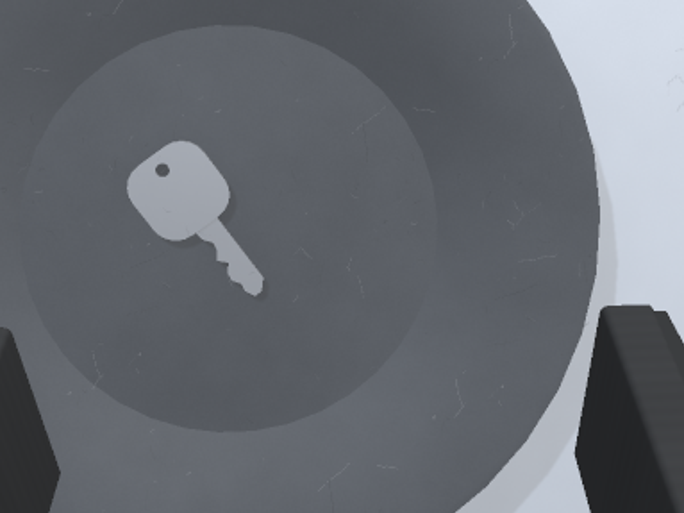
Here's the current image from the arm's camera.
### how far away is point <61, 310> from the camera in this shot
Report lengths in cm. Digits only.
26.6

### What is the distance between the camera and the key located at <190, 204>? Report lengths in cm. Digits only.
26.1

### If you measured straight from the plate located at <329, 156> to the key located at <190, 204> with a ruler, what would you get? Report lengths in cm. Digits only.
4.3

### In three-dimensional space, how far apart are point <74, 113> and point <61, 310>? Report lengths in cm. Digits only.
5.8

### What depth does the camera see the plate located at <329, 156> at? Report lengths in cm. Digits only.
26.6

